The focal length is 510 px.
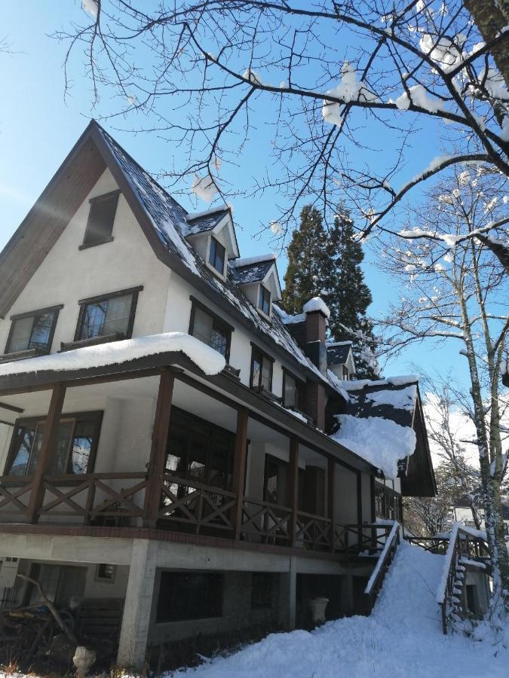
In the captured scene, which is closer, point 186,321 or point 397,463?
point 186,321

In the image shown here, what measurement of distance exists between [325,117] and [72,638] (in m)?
8.91

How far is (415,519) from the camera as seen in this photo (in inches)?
1772

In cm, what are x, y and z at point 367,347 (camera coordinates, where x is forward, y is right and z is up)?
(3294, 728, -56)

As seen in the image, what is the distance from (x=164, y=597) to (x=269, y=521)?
15.1 ft

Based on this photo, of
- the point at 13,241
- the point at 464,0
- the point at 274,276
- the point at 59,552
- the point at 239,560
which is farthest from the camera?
the point at 274,276

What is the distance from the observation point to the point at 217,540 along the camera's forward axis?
31.3 ft

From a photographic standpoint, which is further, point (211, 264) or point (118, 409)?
point (211, 264)

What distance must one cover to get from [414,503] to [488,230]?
35179mm

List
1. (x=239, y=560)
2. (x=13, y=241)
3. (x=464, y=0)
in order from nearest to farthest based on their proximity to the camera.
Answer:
(x=464, y=0), (x=239, y=560), (x=13, y=241)

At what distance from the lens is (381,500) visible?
2117 centimetres

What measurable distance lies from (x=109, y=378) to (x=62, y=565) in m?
4.88

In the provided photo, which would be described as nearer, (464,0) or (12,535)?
(464,0)

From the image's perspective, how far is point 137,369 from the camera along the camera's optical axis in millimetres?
9203

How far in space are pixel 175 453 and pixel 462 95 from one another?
30.3 ft

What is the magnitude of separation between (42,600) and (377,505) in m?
14.1

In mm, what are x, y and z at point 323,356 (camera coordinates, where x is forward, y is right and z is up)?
(20688, 2774, -716)

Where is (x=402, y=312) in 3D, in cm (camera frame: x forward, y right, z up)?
(1781, 514, 93)

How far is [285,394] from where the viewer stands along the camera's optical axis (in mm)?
17359

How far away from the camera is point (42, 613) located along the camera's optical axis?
975cm

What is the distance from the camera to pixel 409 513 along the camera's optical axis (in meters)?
43.5

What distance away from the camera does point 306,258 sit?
118 ft

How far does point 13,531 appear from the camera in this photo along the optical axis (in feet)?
30.2
